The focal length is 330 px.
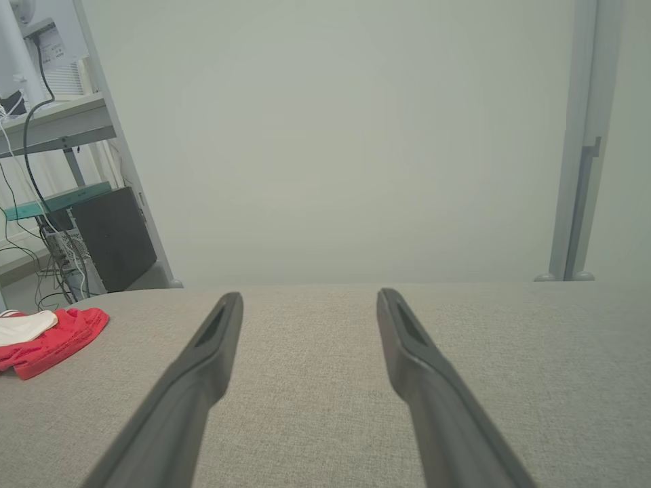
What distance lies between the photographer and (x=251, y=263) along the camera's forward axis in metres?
0.875

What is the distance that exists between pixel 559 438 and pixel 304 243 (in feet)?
2.129

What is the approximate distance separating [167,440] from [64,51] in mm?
1364

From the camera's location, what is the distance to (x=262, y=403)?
0.275 meters

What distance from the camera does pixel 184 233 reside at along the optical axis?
0.895 meters

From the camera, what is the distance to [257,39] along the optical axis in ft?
2.234

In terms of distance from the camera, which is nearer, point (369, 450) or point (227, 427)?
point (369, 450)

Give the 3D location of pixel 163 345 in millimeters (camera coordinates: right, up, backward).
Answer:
(-195, -121, -382)

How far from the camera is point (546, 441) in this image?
21.5cm

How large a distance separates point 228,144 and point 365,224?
362mm

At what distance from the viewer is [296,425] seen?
0.249 m

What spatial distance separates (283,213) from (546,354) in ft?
1.999

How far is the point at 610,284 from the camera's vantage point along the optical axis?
1.346 feet

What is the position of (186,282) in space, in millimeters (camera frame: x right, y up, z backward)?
(-412, -115, -960)

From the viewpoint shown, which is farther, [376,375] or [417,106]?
[417,106]

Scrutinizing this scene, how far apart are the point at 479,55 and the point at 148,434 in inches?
28.21

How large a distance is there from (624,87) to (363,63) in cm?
43.1

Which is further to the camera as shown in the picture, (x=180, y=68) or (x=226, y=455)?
(x=180, y=68)

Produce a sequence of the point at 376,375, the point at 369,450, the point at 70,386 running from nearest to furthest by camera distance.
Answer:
the point at 369,450
the point at 376,375
the point at 70,386

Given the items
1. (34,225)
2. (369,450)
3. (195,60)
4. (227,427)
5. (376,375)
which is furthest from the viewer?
(34,225)

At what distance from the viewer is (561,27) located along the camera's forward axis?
56.4cm

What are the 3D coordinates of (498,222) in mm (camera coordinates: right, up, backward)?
(344, 41, -691)

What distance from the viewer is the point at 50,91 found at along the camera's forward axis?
1018mm
